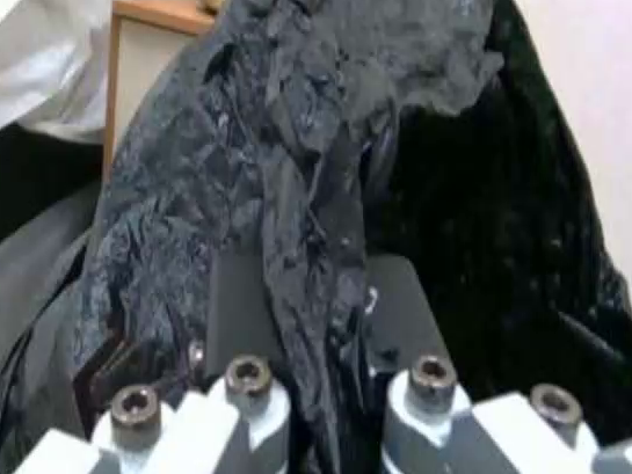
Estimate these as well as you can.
Looking at this photo, what's the depth of the point at (188, 343)?
0.116 meters

depth check: the point at (168, 116) beyond the point at (132, 354)? Yes or no?
yes

The point at (246, 68) closer than the point at (505, 443)? Yes or no?
no

From the camera, how far is the point at (253, 217)?
0.126 meters

Q: distance between the point at (307, 159) and the point at (132, 354)?
0.049 meters

